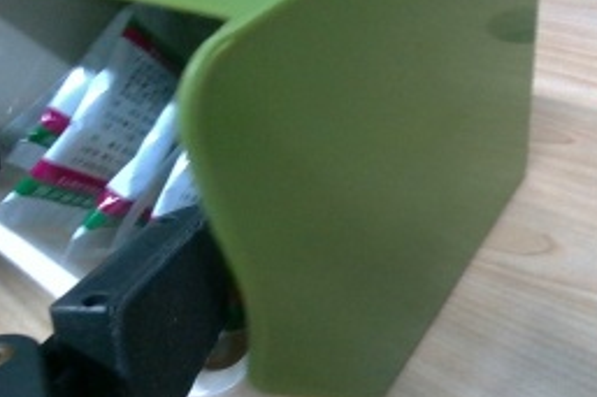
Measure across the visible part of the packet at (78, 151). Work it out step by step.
Real span ≈ 7.1 cm
Opposite edges: (18, 229), (160, 48)
Span in pixels = √((160 - 18)² + (229 - 48)²) = 230 px
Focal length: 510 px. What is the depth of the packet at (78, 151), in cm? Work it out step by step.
Distance from the camera = focal length · real span / span in pixels = 510 · 7.1 / 230 = 15.7 cm
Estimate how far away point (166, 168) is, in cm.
15.2
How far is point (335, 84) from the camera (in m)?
0.091
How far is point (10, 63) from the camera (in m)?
0.156
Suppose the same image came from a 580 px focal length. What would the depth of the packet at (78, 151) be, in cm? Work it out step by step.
Distance from the camera = focal length · real span / span in pixels = 580 · 7.1 / 230 = 17.9 cm
